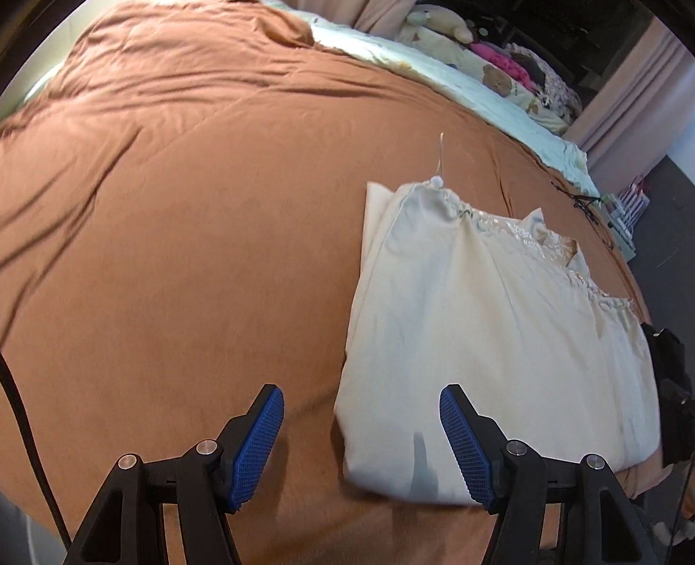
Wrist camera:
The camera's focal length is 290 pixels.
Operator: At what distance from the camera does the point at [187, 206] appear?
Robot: The camera is 21.3 cm from the point at [187, 206].
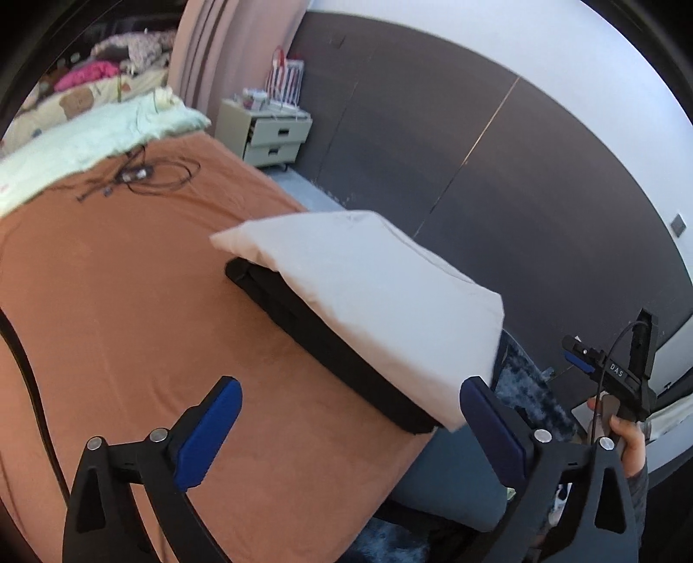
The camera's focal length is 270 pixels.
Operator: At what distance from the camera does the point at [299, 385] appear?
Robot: The camera is 34.8 cm from the point at [299, 385].
